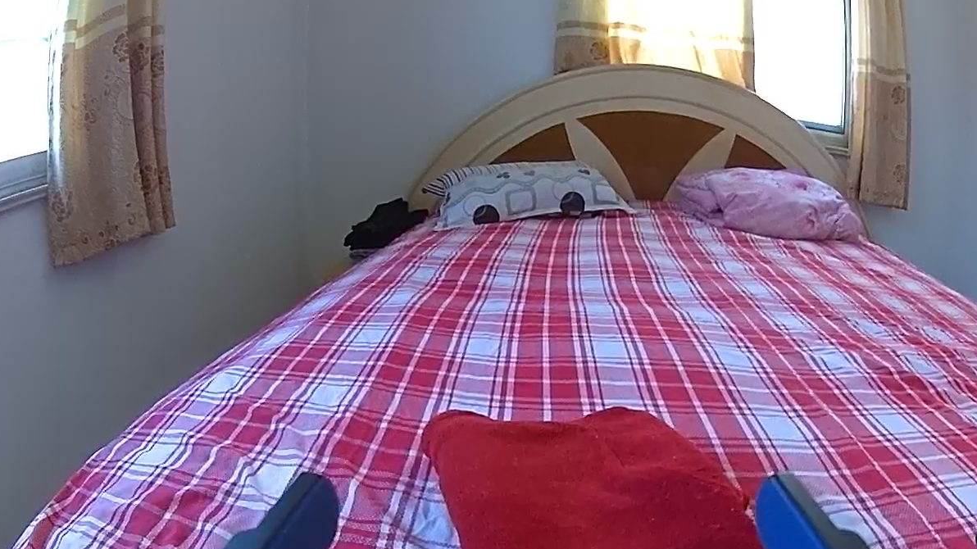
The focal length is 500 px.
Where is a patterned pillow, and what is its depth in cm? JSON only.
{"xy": [524, 191], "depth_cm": 147.0}
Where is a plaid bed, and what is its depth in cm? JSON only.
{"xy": [803, 348], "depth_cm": 66.4}
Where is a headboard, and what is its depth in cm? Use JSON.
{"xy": [622, 103], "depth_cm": 175.5}
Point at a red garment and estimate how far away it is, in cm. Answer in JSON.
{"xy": [598, 545], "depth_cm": 28.6}
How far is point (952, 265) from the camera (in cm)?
177.2
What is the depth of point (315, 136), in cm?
194.5
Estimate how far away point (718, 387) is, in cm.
56.3
